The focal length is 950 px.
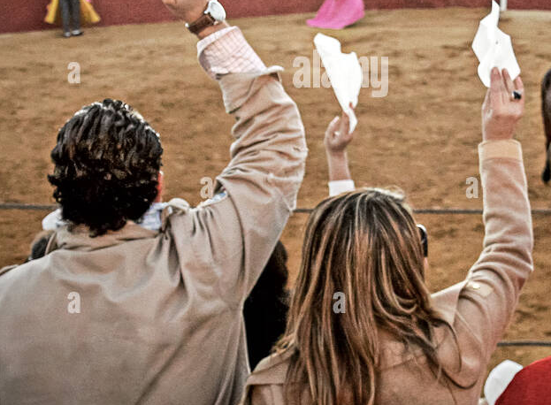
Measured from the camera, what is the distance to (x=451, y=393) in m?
1.58

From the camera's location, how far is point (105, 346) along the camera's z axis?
1687mm

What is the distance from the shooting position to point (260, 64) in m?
1.95

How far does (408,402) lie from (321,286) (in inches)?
9.3

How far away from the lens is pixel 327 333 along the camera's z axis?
1537mm

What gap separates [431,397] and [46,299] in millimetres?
672

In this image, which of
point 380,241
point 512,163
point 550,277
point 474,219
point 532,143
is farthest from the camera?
point 532,143

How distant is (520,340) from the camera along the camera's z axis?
15.5 ft

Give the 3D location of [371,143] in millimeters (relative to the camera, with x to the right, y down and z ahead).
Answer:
(869, -533, 8612)

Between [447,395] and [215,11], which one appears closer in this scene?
[447,395]

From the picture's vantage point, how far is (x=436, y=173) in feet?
25.3

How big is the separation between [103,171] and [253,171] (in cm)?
29

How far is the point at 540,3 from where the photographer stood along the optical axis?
16.1 metres

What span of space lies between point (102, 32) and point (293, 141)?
13.8 m

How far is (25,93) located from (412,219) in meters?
9.94

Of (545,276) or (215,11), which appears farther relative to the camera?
(545,276)

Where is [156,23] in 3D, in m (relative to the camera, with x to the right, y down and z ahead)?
(-2.00, -2.99, 15.89)

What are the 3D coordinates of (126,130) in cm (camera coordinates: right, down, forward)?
(-26, -13, 168)

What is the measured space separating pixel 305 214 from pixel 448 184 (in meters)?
1.37

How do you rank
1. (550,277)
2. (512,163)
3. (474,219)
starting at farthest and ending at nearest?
(474,219) > (550,277) > (512,163)

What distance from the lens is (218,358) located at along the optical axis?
1775 millimetres

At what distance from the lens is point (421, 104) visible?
10013 millimetres

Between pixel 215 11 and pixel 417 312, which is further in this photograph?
pixel 215 11
